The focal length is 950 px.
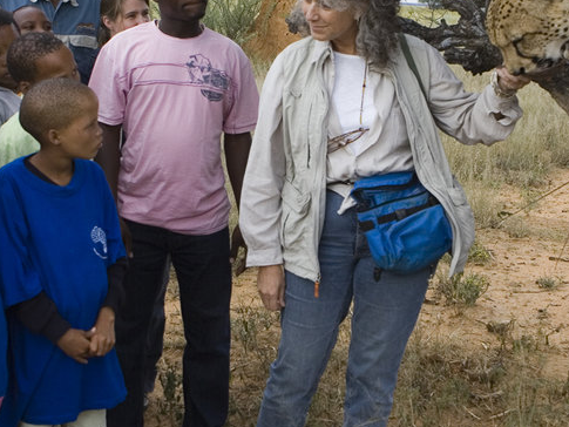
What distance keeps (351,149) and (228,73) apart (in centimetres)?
80

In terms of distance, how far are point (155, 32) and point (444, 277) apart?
3.61 metres

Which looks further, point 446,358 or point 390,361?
point 446,358

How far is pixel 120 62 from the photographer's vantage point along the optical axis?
3.84 metres

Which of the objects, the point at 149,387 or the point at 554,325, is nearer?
the point at 149,387

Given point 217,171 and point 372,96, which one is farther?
point 217,171

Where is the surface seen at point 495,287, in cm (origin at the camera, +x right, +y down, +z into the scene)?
(154, 54, 692)

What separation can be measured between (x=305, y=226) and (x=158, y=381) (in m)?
2.26

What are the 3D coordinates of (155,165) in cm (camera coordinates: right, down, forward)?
(-52, -19, 385)

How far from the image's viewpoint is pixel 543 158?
10.5 metres

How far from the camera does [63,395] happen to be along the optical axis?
3.21 metres

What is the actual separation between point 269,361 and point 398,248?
2264 mm

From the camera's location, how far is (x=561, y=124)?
38.2 ft

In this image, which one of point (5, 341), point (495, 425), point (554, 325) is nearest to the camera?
point (5, 341)

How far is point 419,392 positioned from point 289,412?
147 centimetres

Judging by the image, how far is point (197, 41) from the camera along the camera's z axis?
3.90 m

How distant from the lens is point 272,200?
3461 mm

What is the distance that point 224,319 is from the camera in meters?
4.24

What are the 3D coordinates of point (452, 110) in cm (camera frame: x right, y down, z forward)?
(64, -39, 357)

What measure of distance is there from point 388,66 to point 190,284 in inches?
53.5

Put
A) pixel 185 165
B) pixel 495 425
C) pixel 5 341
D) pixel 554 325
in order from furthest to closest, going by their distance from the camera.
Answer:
pixel 554 325 → pixel 495 425 → pixel 185 165 → pixel 5 341

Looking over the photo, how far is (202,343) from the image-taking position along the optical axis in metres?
4.25

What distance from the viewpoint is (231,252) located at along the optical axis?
13.8ft
